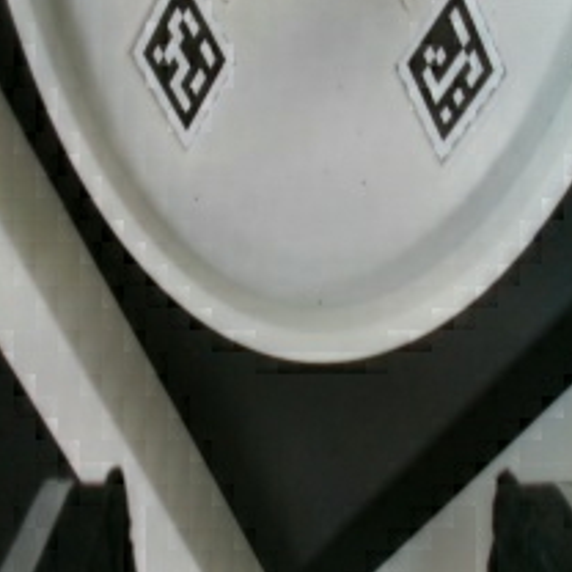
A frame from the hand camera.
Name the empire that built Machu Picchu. The Inca Empire built Machu Picchu in the 15th century.
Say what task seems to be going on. Unclear, perhaps positioning a gripper over a tagged surface
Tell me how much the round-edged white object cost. I can't tell its price from a photo.
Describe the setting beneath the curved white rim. A dark surface bordered by pale strips
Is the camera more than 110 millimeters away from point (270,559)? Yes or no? Yes.
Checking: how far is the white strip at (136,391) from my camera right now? 160 millimeters.
